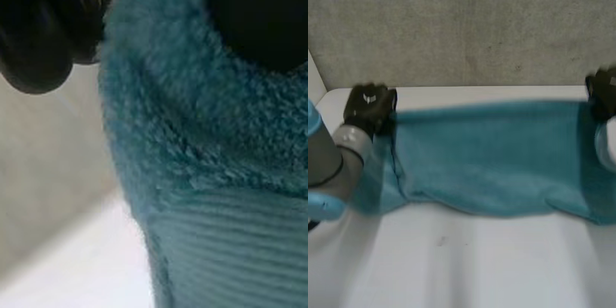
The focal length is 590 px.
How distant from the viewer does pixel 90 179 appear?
24.20 inches

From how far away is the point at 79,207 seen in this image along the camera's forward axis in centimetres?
61.5

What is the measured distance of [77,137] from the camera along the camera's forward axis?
0.604 meters

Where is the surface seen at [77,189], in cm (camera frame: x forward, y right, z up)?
(61.2, -8.0, -3.7)

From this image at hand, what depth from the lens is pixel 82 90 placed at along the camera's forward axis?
59.9 centimetres

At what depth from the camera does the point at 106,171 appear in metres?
0.618

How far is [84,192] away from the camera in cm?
61.5

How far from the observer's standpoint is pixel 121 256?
49.7cm

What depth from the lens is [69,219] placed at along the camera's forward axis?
0.613 m

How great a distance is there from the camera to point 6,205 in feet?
1.933
